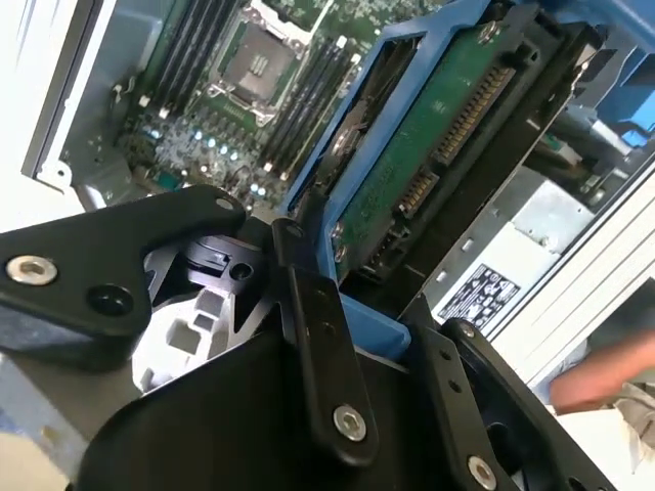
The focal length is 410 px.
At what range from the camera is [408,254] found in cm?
11.9

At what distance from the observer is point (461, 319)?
0.124 meters

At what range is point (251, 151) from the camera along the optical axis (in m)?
0.448

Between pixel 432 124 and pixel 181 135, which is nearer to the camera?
pixel 432 124

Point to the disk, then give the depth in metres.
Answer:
(451, 132), 0.112 metres

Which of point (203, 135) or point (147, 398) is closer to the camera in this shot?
point (147, 398)

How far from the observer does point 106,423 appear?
2.27 inches

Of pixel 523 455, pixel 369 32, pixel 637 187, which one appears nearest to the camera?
pixel 523 455

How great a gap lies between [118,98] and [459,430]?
411mm

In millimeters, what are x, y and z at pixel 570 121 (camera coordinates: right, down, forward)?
(219, -110, 360)

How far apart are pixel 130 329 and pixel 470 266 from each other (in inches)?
13.19

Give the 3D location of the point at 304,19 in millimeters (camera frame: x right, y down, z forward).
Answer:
(-21, -221, 398)

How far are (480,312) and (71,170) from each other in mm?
365

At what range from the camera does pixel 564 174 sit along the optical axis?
1.286ft

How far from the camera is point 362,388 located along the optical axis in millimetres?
73

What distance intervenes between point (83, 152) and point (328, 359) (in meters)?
0.348

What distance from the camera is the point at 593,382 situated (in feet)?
2.820

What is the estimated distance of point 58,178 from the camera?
29.9 cm
